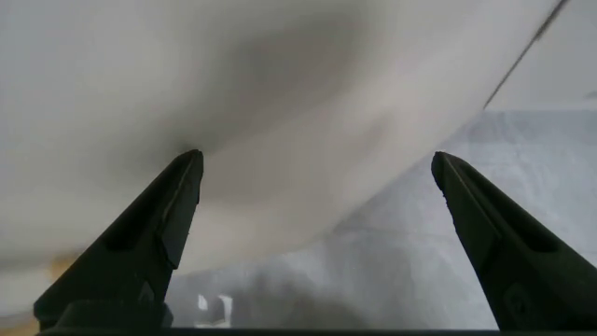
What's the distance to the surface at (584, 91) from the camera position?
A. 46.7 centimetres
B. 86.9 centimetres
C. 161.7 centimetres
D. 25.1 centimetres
A.
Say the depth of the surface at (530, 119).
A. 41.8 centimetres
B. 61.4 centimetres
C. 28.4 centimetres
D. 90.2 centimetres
B.
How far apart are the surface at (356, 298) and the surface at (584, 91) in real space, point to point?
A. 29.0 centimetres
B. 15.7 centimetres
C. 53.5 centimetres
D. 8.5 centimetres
C.
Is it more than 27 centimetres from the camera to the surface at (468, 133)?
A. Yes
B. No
A.
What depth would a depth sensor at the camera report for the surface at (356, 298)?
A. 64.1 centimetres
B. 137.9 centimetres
A.
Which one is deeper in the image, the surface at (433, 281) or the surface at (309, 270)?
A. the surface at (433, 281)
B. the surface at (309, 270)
B.
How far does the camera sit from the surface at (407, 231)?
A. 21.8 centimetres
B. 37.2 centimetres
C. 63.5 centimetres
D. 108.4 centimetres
C.
